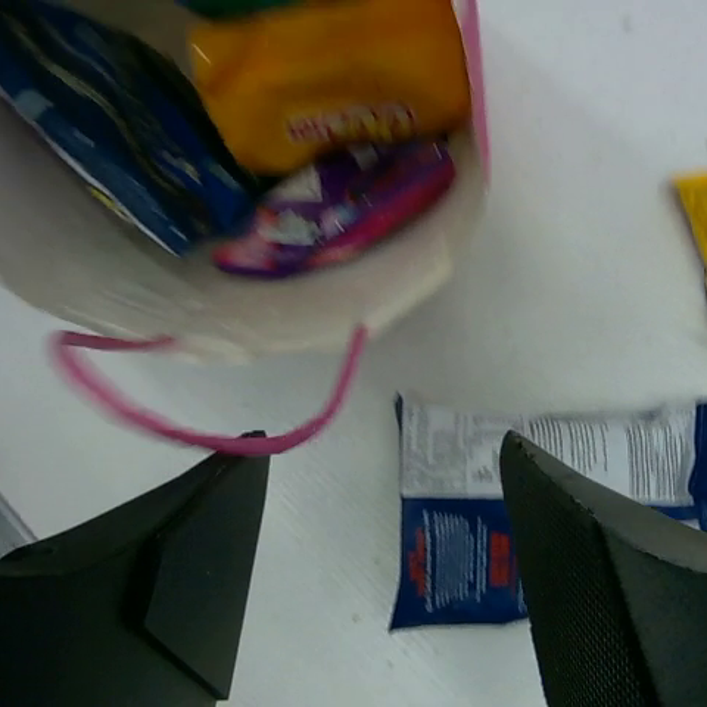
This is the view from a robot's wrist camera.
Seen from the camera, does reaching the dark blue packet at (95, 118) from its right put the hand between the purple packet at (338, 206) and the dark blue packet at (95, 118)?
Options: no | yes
yes
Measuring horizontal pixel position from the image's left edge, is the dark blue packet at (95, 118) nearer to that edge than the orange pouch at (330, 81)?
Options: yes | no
yes
